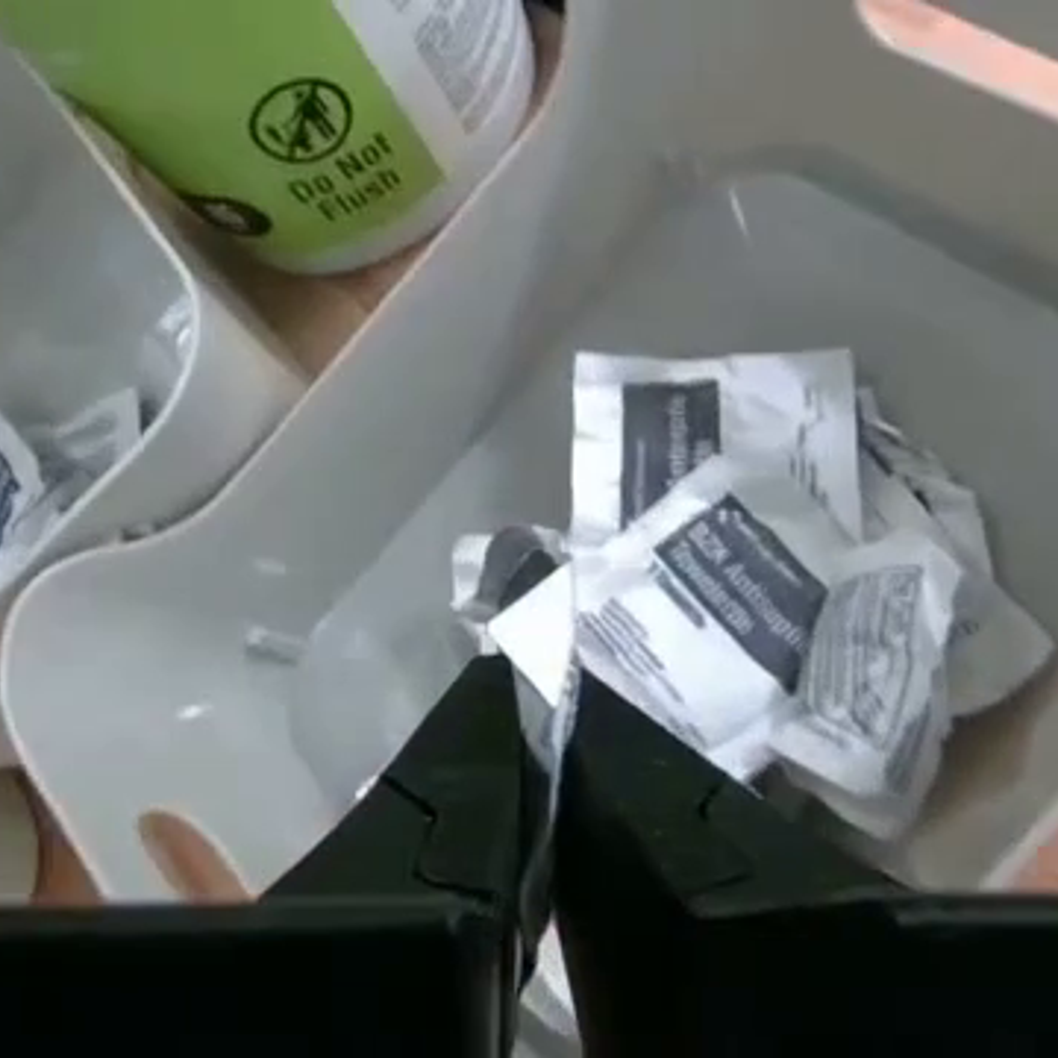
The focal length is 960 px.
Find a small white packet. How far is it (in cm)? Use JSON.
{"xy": [918, 501], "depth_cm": 17.9}
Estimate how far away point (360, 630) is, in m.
0.230
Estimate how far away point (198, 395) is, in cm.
17.3
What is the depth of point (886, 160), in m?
0.188
